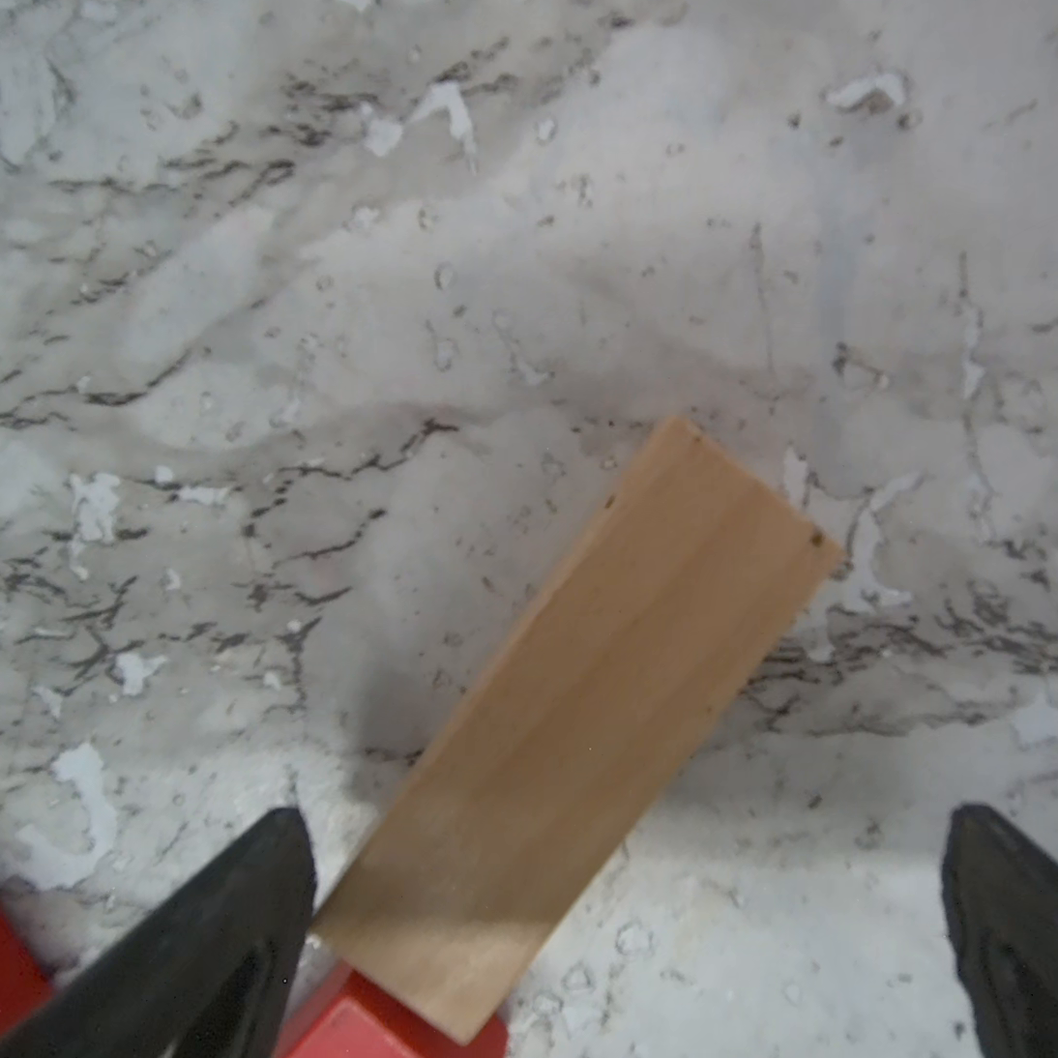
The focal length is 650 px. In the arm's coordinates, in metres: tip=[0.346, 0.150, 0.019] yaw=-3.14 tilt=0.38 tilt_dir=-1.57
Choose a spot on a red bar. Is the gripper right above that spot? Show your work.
Red bar: at (370, 1028)
Where the gripper would land: (613, 851)
Gap right in the picture ≈ -0.036 m
Gap up in the picture ≈ -0.025 m
Picture right, in the arm's axes = (cos(yaw), sin(yaw)) = (cos(-3.14), sin(-3.14)) = (-1.000, -0.002)
Picture up, in the arm's axes = (-sin(yaw), cos(yaw)) = (0.002, -1.000)
Move = gap right · picture right + gap up · picture up = -0.036 · (-1.000, -0.002) + (-0.025) · (0.002, -1.000) = (0.036, 0.025) m
Target = tip + move = (0.346, 0.150) + (0.036, 0.025) = (0.382, 0.175) m
Distance to move = √(0.036² + 0.025²) = 0.044 m
Lined up (within 0.02 m)? 0.044 ≥ 0.02, so no
